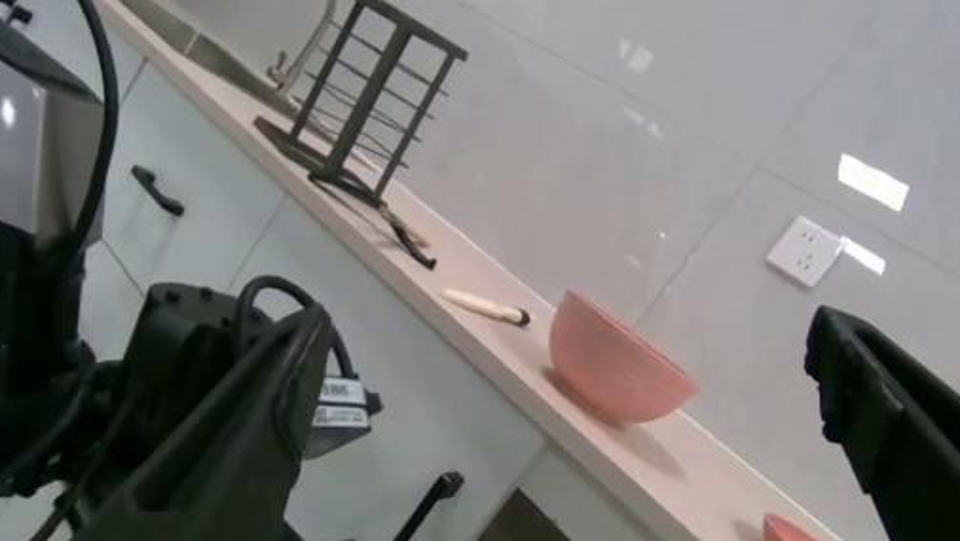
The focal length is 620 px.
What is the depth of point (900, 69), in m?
0.909
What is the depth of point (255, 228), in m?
0.651
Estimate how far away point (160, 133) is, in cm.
78.2
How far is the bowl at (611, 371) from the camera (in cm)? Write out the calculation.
True size ≈ 11.9 cm
Edge pixels: (552, 327), (667, 413)
Size in pixels = √((667 - 552)² + (413 - 327)²) = 144 px
Depth = focal length × true size / size in pixels = 620 × 11.9 / 144 = 51.2 cm
